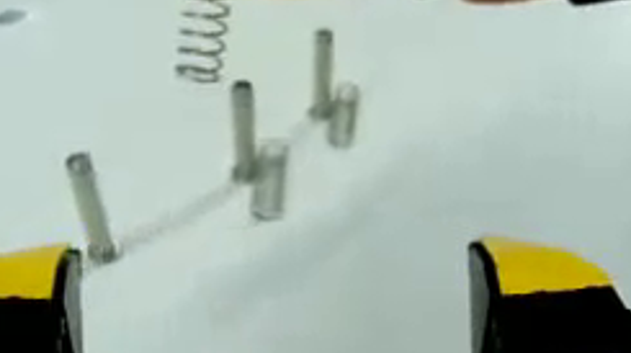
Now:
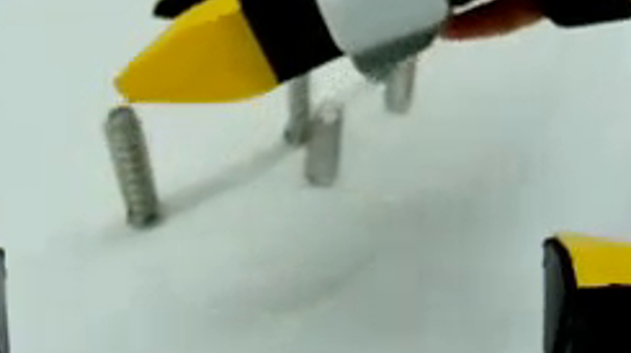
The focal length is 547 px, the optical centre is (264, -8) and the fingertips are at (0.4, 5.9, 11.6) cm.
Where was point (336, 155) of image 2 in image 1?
[281, 191]
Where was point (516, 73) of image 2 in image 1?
[457, 108]
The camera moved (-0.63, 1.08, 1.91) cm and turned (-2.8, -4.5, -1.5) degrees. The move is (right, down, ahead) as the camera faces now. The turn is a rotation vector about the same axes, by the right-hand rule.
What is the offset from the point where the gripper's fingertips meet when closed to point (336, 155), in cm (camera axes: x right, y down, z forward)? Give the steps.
Same point in image 1: (281, 191)
Lens distortion: too large to triangulate
Depth by eye ~ 25.6 cm
Right of the camera ~ 3.5 cm
Down from the camera ~ 7.9 cm
From the fingertips = (right, down, depth) - fingertips = (3.5, 7.9, 25.6) - (0.4, 5.9, 11.6) = (3.1, 2.0, 14.0) cm
Between the fingers? no
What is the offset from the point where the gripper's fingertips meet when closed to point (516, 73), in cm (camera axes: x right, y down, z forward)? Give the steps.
Same point in image 1: (457, 108)
Lens distortion: too large to triangulate
Depth by eye ~ 32.2 cm
Right of the camera ~ 16.1 cm
Down from the camera ~ 5.2 cm
From the fingertips = (right, down, depth) - fingertips = (16.1, 5.2, 32.2) - (0.4, 5.9, 11.6) = (15.7, -0.7, 20.6) cm
Between the fingers? no
